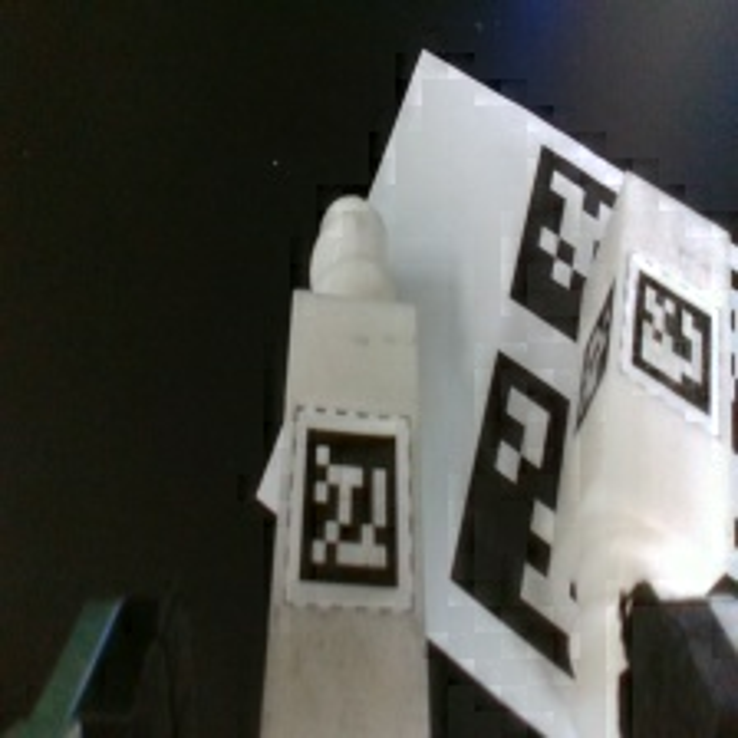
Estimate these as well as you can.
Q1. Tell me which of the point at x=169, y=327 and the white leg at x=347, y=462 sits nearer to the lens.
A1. The white leg at x=347, y=462.

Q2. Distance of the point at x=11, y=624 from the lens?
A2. 12.0cm.

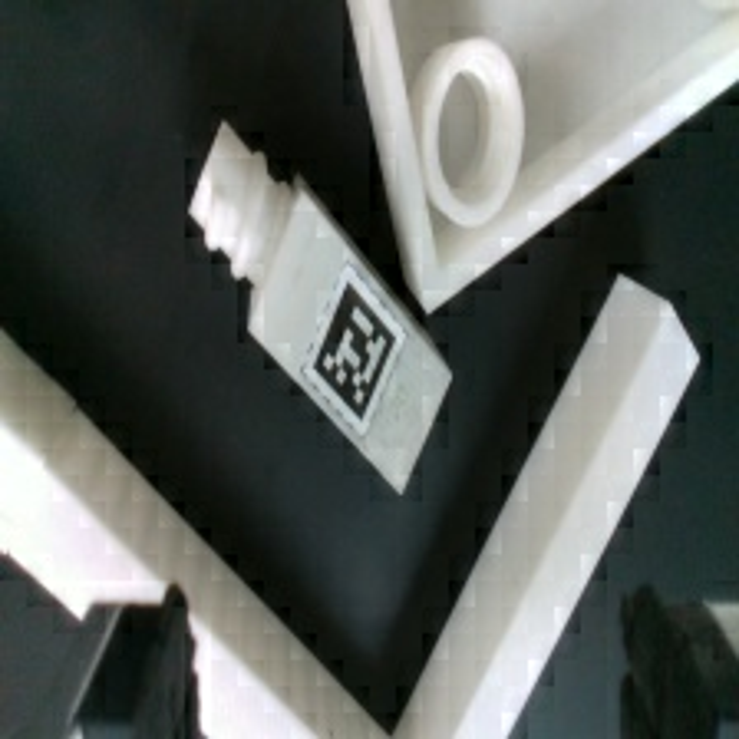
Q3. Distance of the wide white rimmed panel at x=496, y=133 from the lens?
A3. 17.4cm.

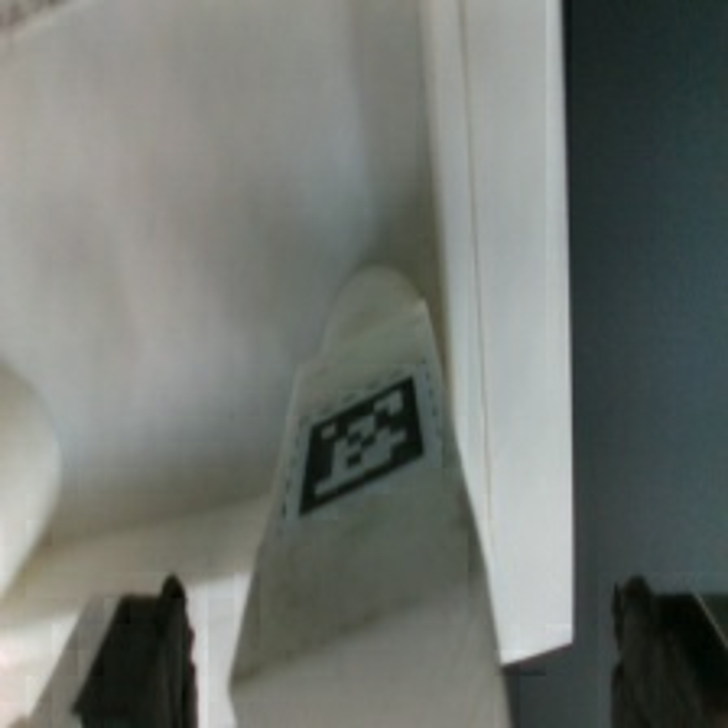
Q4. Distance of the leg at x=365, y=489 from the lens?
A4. 7.9cm.

